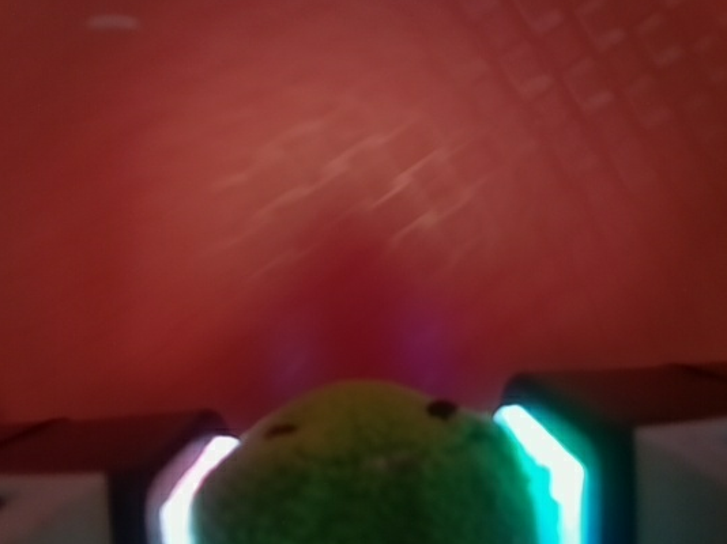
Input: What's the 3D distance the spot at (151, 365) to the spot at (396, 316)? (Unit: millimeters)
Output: About 49 millimeters.
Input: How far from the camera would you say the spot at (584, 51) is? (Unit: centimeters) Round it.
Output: About 8 centimeters.
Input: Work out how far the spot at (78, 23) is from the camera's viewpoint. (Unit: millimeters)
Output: About 80 millimeters.
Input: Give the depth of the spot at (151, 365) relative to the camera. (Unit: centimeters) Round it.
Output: About 9 centimeters.
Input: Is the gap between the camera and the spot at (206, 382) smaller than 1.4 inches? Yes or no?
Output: No.
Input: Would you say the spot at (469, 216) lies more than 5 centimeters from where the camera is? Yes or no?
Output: Yes.
